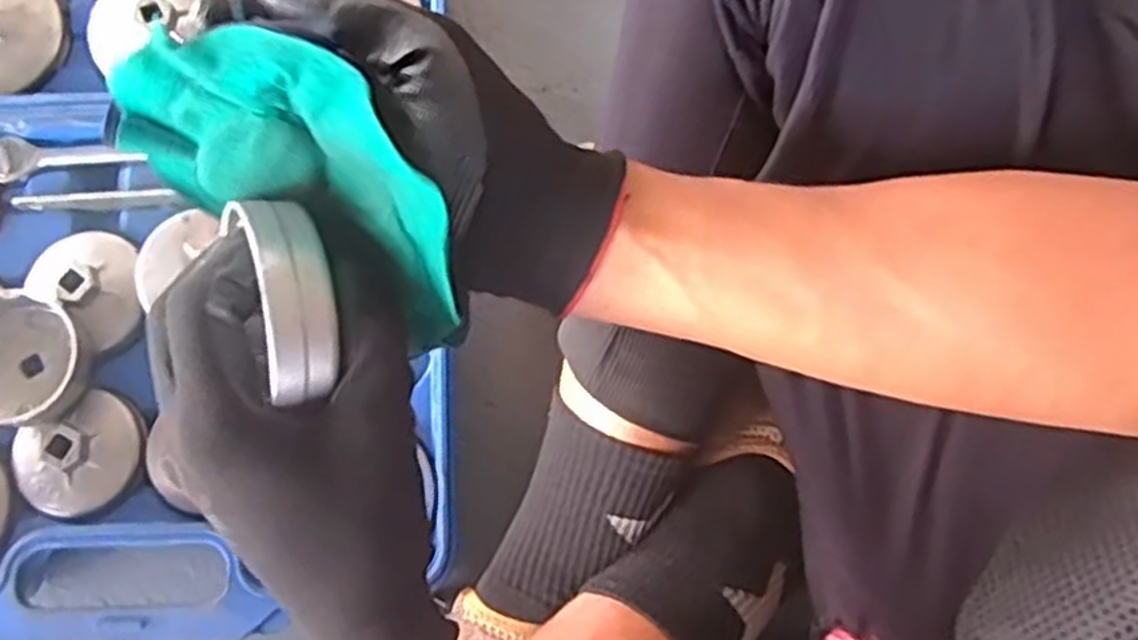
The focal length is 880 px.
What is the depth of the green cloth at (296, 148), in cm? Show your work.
Edge pixels: (110, 72), (463, 313)
Physical size ≈ 14.9 cm
Size in pixels = √((463 - 110)² + (313 - 72)²) = 427 px
Distance from the camera = focal length · physical size / size in pixels = 880 · 14.9 / 427 = 30.7 cm
